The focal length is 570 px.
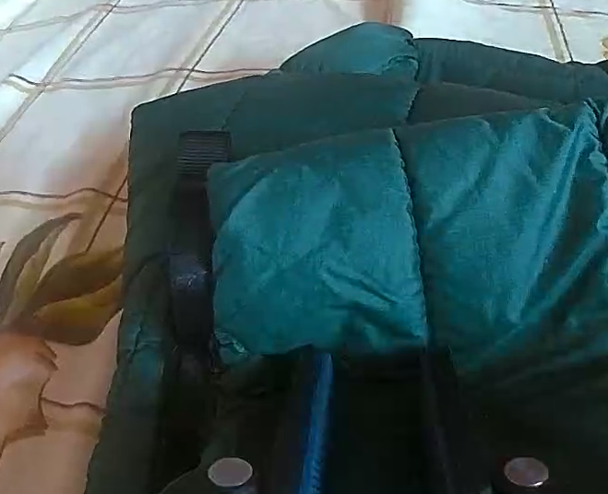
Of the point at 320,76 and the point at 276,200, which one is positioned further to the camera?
the point at 320,76

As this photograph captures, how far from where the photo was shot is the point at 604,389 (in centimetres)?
10.2

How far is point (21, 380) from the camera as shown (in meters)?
0.192

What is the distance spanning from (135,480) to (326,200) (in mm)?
72

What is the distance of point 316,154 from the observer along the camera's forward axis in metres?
0.119

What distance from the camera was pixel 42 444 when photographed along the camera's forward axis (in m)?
0.174

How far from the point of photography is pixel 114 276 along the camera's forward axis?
216 mm

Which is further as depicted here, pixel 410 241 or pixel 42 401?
pixel 42 401

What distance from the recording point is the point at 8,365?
0.197m

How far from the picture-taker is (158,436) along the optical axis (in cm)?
11.6

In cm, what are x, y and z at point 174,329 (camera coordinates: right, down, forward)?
(-2.9, 1.8, 12.5)

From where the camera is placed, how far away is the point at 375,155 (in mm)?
117

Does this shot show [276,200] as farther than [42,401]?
No

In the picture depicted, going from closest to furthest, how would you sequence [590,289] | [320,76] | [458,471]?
[458,471] → [590,289] → [320,76]

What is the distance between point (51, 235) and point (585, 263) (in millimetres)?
216

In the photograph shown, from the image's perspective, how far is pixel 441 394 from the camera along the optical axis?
0.092 metres

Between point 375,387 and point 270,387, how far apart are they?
0.071 feet

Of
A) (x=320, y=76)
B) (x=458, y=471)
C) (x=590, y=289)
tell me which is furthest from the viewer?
(x=320, y=76)

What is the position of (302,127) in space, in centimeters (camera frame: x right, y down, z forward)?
(-0.1, -3.3, 15.7)

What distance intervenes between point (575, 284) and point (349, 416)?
5.4 centimetres

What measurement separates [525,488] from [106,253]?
19.4 centimetres

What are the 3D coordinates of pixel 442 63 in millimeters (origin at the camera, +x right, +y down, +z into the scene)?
(50, -67, 196)

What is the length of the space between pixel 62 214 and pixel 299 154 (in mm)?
167
